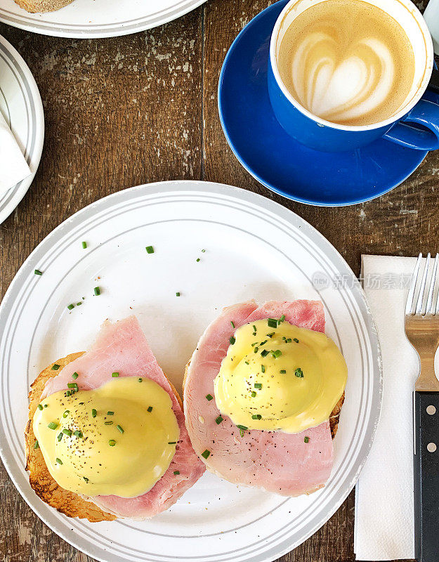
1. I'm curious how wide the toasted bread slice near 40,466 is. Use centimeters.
~10.3 cm.
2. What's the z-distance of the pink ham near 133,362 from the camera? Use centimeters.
~54.2 cm.
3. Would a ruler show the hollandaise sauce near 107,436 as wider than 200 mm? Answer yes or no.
No.
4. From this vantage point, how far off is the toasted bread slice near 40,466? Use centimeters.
~54.0 cm.
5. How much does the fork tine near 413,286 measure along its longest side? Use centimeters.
~4.4 cm.
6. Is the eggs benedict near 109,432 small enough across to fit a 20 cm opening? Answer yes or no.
Yes.
